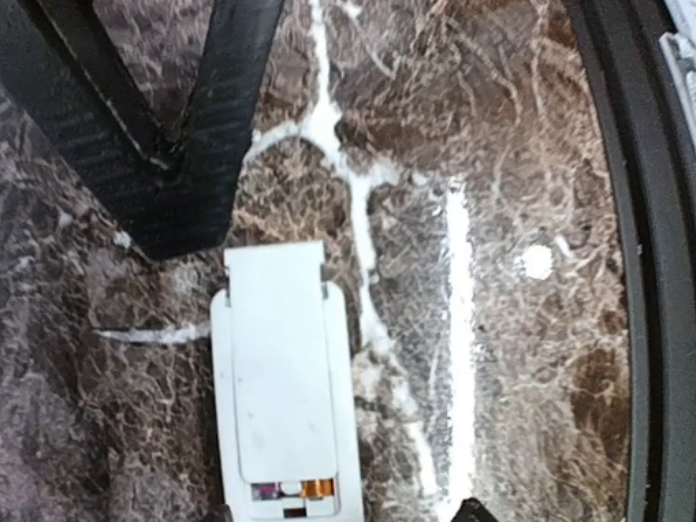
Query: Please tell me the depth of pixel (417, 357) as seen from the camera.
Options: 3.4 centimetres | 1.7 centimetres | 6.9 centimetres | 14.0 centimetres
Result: 14.0 centimetres
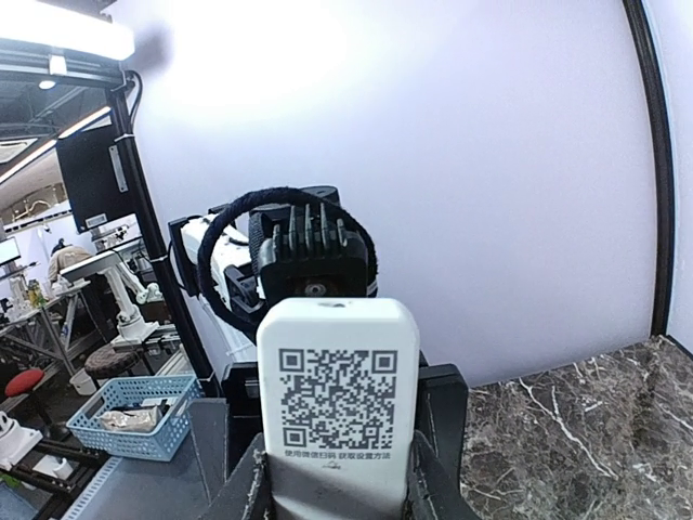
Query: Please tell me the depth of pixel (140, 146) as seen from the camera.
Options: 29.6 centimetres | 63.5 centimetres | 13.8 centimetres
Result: 63.5 centimetres
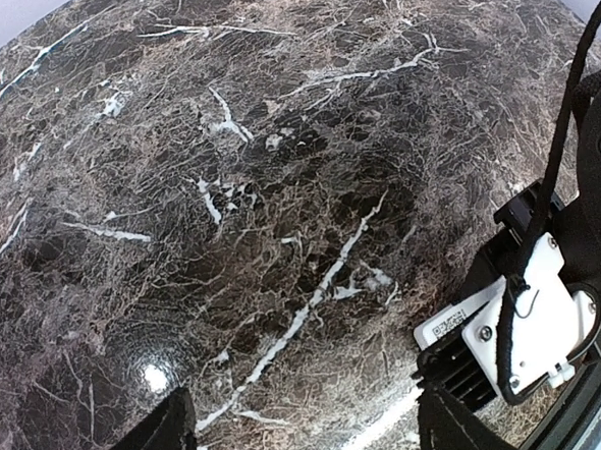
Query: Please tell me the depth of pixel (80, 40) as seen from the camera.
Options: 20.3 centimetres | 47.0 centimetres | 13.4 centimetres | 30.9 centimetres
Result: 30.9 centimetres
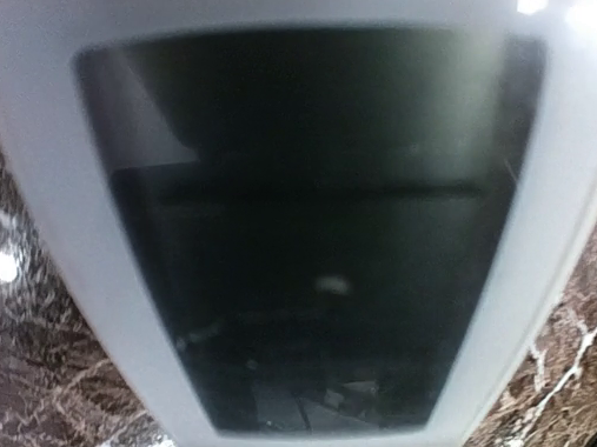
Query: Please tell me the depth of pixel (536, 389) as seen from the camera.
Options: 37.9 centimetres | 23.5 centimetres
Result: 23.5 centimetres
